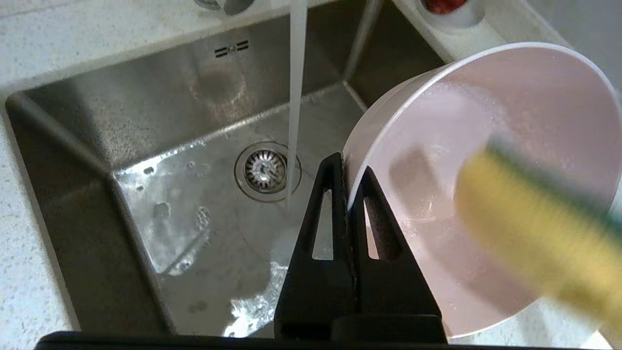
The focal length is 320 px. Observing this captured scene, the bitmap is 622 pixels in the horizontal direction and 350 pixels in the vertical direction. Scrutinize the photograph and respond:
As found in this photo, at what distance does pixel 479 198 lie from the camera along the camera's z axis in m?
0.175

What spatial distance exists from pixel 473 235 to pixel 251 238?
40.1 centimetres

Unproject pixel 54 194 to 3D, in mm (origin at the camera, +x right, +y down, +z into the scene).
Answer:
(-273, 15, 332)

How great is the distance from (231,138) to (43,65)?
0.907 feet

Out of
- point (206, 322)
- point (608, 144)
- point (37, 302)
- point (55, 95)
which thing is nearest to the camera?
point (608, 144)

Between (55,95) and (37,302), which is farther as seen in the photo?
(55,95)

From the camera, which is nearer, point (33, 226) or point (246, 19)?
point (33, 226)

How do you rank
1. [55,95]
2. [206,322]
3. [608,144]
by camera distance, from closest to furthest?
[608,144] < [55,95] < [206,322]

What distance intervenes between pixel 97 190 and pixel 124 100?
134mm

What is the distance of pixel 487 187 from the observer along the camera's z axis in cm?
17.3

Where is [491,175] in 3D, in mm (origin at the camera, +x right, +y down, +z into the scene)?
(99, -3, 173)

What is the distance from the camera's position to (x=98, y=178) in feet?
1.501

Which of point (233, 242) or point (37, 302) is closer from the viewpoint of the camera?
point (37, 302)

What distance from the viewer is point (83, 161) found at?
426 mm

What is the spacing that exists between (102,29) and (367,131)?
0.422 metres

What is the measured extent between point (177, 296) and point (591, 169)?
1.641ft

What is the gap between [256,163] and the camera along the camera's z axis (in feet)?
1.861

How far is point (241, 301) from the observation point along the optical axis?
483 mm

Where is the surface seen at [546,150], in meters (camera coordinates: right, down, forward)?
(0.119, -0.015, 0.158)

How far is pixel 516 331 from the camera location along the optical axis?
31.6 cm

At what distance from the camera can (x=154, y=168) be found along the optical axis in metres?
0.531

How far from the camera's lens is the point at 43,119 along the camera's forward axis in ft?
1.170

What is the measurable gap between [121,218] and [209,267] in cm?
15.2
